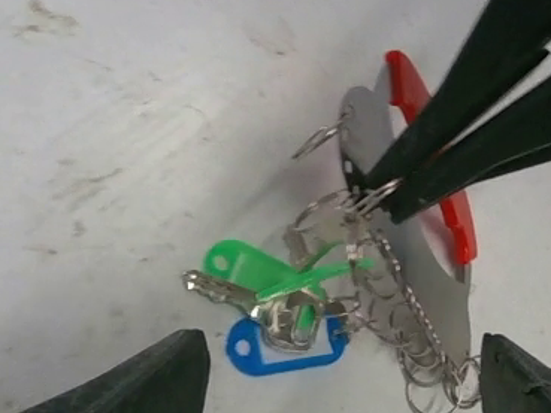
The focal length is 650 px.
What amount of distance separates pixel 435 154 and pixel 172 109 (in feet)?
0.363

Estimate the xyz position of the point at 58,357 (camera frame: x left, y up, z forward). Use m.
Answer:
(0.065, -0.046, 0.204)

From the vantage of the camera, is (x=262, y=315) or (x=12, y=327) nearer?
(x=12, y=327)

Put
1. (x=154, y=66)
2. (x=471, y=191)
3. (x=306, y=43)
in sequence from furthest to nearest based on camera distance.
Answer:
(x=471, y=191), (x=306, y=43), (x=154, y=66)

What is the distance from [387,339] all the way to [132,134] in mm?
127

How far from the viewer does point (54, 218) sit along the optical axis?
8.55 inches

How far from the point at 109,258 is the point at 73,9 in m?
0.090

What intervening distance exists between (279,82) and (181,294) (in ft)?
0.340

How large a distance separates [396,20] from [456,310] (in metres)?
0.153

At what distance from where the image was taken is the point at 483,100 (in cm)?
16.6

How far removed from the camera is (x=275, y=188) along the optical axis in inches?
10.35

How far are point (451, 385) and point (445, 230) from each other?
71mm

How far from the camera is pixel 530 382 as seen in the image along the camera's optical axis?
101 millimetres

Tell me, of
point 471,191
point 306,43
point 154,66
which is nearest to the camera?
point 154,66

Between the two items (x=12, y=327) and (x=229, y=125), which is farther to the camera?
(x=229, y=125)

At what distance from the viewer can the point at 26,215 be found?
21.3cm

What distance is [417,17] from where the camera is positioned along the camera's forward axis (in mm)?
342

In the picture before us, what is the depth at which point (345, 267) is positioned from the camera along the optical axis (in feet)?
0.684

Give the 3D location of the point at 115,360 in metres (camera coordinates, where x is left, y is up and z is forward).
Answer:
(0.050, -0.050, 0.211)

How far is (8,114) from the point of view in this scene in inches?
8.72

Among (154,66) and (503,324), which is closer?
(154,66)

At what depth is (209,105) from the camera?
0.853ft

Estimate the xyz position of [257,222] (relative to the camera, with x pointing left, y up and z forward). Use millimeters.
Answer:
(6, -7, 253)
